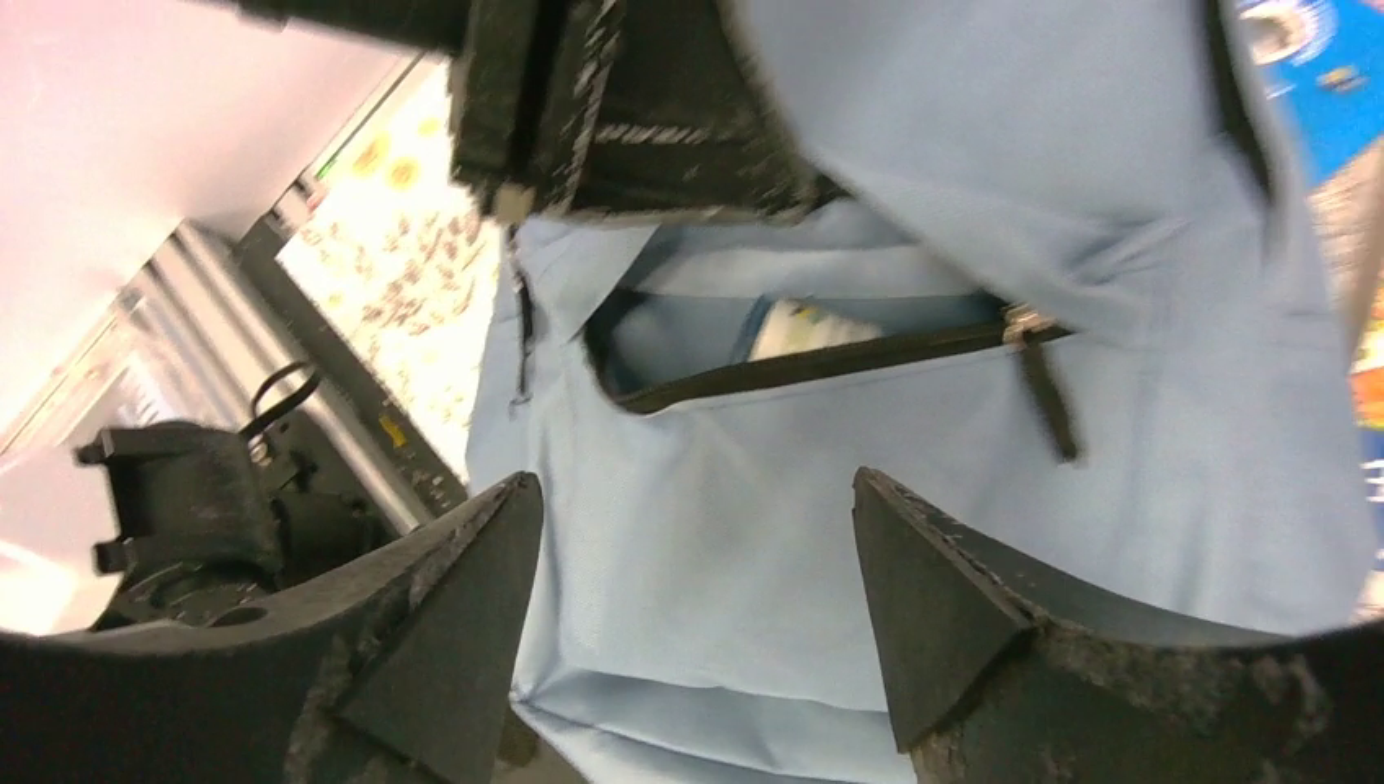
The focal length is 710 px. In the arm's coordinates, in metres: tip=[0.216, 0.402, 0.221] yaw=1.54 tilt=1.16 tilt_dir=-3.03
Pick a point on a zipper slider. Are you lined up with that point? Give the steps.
Zipper slider: pixel (1025, 322)
Where the gripper would land if lowered vertically: (806, 532)
Error right in the image ≈ 0.083 m
Error up in the image ≈ 0.065 m
Image right, in the arm's axes = (cos(yaw), sin(yaw)) = (cos(1.54), sin(1.54)) = (0.031, 1.000)
Image up, in the arm's axes = (-sin(yaw), cos(yaw)) = (-1.000, 0.031)
Move = error right × image right + error up × image up = 0.083 × (0.031, 1.000) + 0.065 × (-1.000, 0.031) = (-0.062, 0.085) m
Target = tip + move = (0.216, 0.402) + (-0.062, 0.085) = (0.154, 0.487) m
Length of the move = √((-0.062)² + 0.085²) = 0.105 m
Lined up (within 0.02 m)? 0.105 ≥ 0.02, so no
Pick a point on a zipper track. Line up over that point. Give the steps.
Zipper track: pixel (901, 350)
Where the gripper would land if lowered vertically: (806, 532)
Error right in the image ≈ 0.042 m
Error up in the image ≈ 0.059 m
Image right, in the arm's axes = (cos(yaw), sin(yaw)) = (cos(1.54), sin(1.54)) = (0.031, 1.000)
Image up, in the arm's axes = (-sin(yaw), cos(yaw)) = (-1.000, 0.031)
Move = error right × image right + error up × image up = 0.042 × (0.031, 1.000) + 0.059 × (-1.000, 0.031) = (-0.058, 0.044) m
Target = tip + move = (0.216, 0.402) + (-0.058, 0.044) = (0.158, 0.446) m
Length of the move = √((-0.058)² + 0.044²) = 0.073 m
Lined up already (within 0.02 m)? 0.073 ≥ 0.02, so no
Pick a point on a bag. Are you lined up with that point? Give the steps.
Bag: pixel (1045, 139)
Where the gripper would land if lowered vertically: (806, 532)
Error right in the image ≈ 0.094 m
Error up in the image ≈ 0.125 m
Image right, in the arm's axes = (cos(yaw), sin(yaw)) = (cos(1.54), sin(1.54)) = (0.031, 1.000)
Image up, in the arm's axes = (-sin(yaw), cos(yaw)) = (-1.000, 0.031)
Move = error right × image right + error up × image up = 0.094 × (0.031, 1.000) + 0.125 × (-1.000, 0.031) = (-0.122, 0.098) m
Target = tip + move = (0.216, 0.402) + (-0.122, 0.098) = (0.094, 0.500) m
Length of the move = √((-0.122)² + 0.098²) = 0.156 m
Lined up (within 0.02 m)? 0.156 ≥ 0.02, so no
